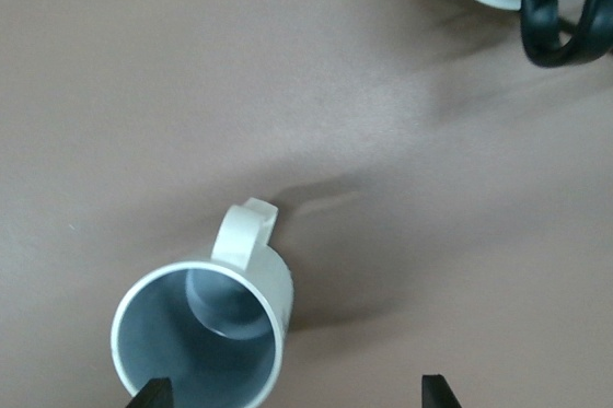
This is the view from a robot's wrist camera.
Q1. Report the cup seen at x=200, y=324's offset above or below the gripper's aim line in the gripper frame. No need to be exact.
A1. down by 23 millimetres

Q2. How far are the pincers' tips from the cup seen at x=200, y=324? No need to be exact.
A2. 155 millimetres

